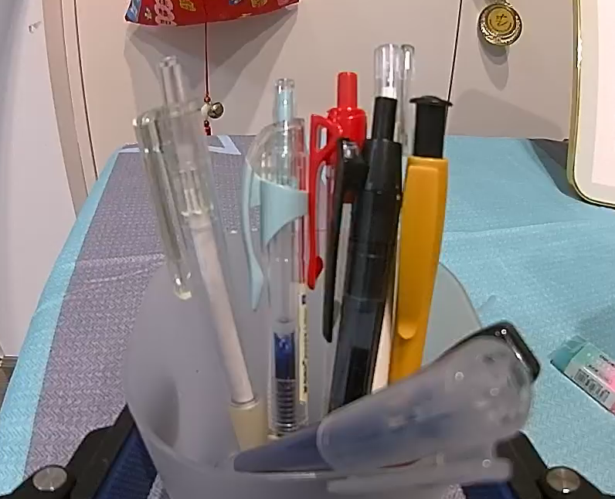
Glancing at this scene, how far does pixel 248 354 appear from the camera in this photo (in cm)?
10.7

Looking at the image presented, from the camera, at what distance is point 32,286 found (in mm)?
666

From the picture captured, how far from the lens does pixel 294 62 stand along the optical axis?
1.957 feet

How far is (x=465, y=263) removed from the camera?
27.3 cm

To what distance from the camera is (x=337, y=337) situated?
0.103 meters

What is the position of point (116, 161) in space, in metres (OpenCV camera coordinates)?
(-0.164, -0.076, 0.379)

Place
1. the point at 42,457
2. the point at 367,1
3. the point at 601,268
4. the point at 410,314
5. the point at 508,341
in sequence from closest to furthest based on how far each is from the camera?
1. the point at 508,341
2. the point at 410,314
3. the point at 42,457
4. the point at 601,268
5. the point at 367,1

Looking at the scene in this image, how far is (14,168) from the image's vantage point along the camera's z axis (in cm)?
55.4

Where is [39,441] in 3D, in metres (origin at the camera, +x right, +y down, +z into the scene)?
(-0.107, 0.076, 0.156)

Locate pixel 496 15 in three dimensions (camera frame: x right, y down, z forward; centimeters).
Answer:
(26.4, -33.1, 57.1)

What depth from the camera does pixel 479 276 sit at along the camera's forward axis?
0.263 meters

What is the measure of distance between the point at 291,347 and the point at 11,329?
80.6 cm

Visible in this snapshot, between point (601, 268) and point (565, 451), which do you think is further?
point (601, 268)

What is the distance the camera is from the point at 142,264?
257mm

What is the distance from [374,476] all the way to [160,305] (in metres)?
0.061

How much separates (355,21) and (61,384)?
55.9 cm

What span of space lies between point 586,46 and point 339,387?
0.391m

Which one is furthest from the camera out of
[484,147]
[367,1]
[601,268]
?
[367,1]

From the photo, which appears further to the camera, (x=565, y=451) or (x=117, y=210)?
(x=117, y=210)

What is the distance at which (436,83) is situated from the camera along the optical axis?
636mm

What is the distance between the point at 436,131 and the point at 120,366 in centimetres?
16.6

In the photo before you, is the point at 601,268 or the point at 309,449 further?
the point at 601,268

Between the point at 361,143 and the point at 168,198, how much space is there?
4.4 cm
